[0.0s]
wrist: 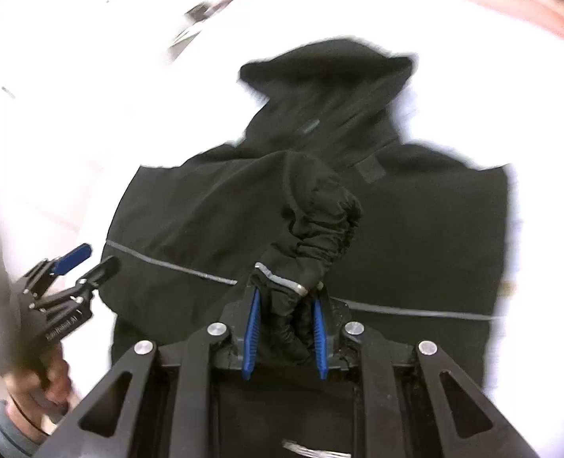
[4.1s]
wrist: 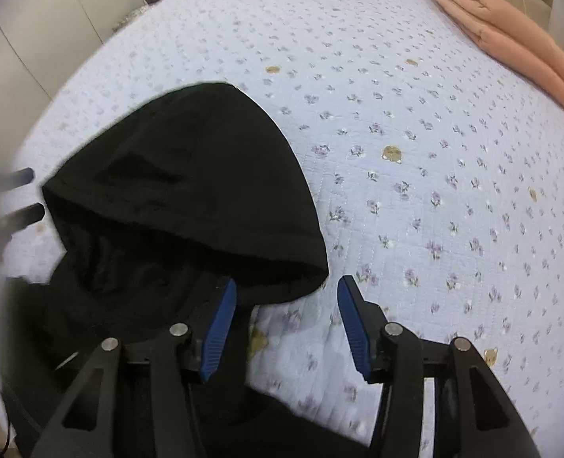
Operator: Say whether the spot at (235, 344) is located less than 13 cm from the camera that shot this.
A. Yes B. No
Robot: B. No
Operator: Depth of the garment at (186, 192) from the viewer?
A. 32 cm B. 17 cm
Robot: B. 17 cm
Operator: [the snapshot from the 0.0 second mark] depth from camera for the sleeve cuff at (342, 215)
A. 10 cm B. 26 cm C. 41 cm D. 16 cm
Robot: A. 10 cm
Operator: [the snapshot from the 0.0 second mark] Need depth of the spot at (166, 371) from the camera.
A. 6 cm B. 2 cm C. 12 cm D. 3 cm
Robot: A. 6 cm
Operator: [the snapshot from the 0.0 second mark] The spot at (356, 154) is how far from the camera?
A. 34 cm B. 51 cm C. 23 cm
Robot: C. 23 cm
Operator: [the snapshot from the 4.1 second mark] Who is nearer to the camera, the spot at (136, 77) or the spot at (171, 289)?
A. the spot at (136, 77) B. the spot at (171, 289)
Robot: B. the spot at (171, 289)
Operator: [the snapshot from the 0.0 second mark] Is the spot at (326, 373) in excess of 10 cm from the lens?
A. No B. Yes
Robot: A. No
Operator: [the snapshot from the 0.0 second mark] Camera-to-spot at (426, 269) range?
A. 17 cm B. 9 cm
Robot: A. 17 cm
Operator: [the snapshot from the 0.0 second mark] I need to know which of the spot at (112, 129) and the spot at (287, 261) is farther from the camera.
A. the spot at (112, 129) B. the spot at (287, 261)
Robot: A. the spot at (112, 129)
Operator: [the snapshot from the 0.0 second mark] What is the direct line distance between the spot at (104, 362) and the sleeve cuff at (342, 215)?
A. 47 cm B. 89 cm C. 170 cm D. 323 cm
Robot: A. 47 cm
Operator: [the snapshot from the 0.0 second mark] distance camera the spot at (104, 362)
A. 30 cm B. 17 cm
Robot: A. 30 cm
